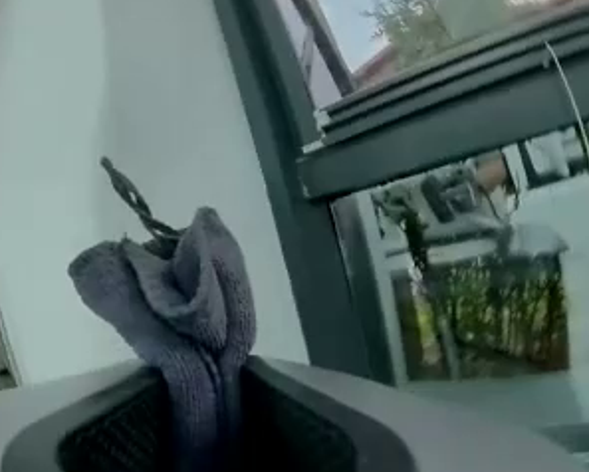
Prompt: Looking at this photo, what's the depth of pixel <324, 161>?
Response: about 46 centimeters

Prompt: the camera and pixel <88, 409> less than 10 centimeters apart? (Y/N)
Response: Y

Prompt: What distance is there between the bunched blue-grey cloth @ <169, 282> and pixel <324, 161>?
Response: about 40 centimeters

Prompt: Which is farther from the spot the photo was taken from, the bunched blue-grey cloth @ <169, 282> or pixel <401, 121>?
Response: pixel <401, 121>

